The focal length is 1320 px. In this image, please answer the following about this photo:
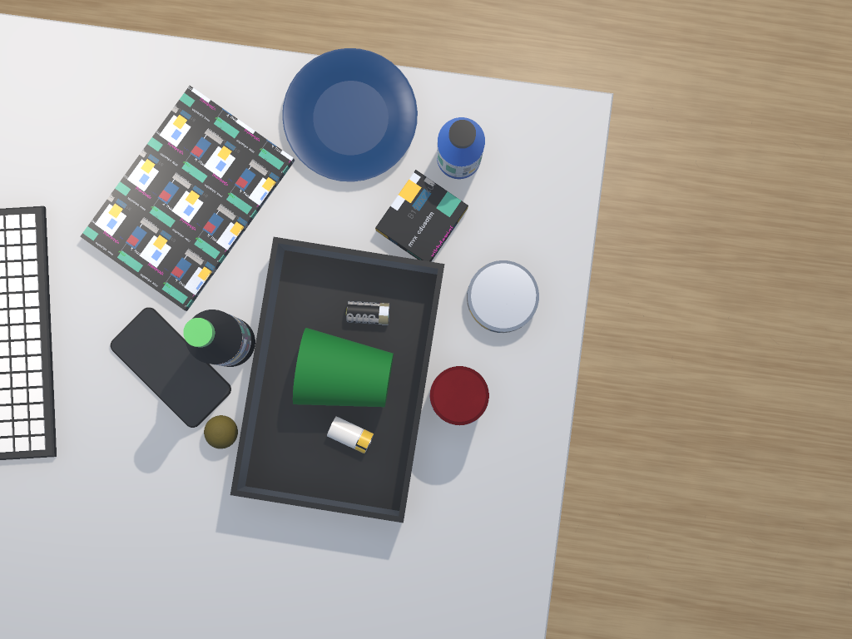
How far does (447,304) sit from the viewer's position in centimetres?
159.4

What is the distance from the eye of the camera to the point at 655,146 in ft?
7.280

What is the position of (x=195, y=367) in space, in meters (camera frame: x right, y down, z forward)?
(-0.275, 0.057, 1.581)

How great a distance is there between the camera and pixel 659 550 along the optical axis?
2.178 m

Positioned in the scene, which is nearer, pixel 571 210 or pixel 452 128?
pixel 452 128

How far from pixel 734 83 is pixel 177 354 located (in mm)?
1129

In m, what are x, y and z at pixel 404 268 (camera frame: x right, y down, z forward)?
(-0.025, -0.061, 1.580)

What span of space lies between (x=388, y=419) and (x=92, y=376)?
0.359 m

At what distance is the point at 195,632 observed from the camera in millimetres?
1569

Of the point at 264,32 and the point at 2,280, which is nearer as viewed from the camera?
the point at 2,280

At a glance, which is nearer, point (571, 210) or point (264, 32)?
point (571, 210)

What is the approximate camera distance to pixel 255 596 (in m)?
1.572

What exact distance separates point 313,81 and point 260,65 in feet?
0.231

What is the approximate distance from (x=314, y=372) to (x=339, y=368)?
2.9cm

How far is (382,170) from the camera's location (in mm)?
1582

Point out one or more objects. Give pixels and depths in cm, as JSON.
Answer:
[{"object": "bottle", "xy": [460, 147], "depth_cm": 146.8}, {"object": "can", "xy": [502, 296], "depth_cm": 156.0}]

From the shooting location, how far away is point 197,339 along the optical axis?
1360mm

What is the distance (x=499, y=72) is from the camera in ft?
7.303
